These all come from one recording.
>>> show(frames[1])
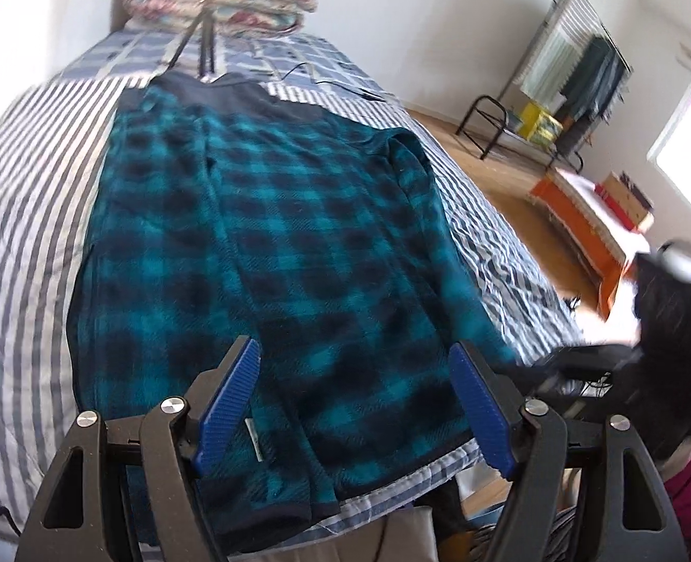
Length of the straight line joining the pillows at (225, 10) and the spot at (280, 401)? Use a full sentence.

The spot at (280, 401) lies at a distance from the pillows at (225, 10) of about 1365 millimetres.

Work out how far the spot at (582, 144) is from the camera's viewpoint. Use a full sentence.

From where the picture was taken, the spot at (582, 144) is about 2777 millimetres away.

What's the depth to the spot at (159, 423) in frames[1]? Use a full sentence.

From the lens, the spot at (159, 423) in frames[1] is about 65 millimetres away.

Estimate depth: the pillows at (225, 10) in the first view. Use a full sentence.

Seen from the camera, the pillows at (225, 10) in the first view lies at a depth of 848 millimetres.

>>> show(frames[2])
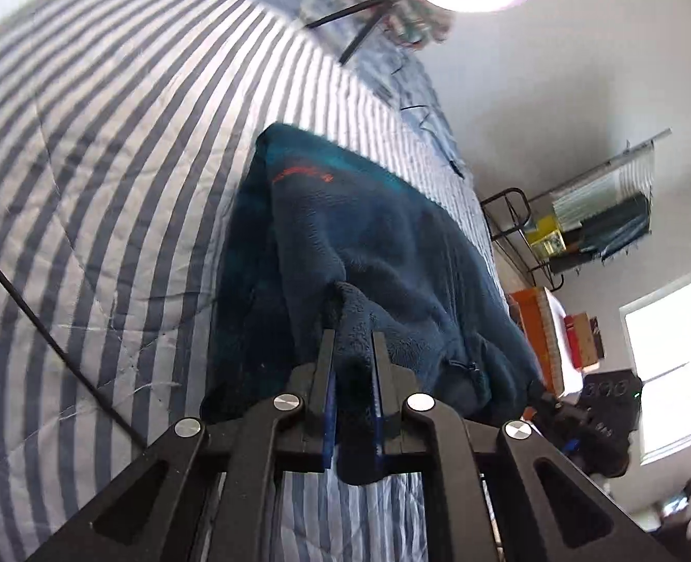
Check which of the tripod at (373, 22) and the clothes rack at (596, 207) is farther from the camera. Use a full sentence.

Comparing the tripod at (373, 22) with the clothes rack at (596, 207), the object at greater depth is the clothes rack.

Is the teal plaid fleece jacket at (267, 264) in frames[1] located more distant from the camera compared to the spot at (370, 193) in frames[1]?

nope

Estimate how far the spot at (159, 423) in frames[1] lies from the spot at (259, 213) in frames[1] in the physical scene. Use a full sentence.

The distance separating the spot at (259, 213) in frames[1] and the spot at (159, 423) in frames[1] is roughly 297 millimetres.

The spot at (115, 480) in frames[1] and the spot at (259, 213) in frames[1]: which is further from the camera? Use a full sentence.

Depth comparison of the spot at (115, 480) in frames[1] and the spot at (259, 213) in frames[1]: the farther is the spot at (259, 213) in frames[1].

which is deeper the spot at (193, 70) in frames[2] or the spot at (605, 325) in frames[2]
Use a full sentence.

Of the pair the spot at (193, 70) in frames[2] and the spot at (605, 325) in frames[2], the one farther out is the spot at (605, 325) in frames[2].

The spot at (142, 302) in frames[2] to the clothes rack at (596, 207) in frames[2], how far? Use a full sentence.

The clothes rack at (596, 207) in frames[2] lies at a distance from the spot at (142, 302) in frames[2] of about 3032 millimetres.

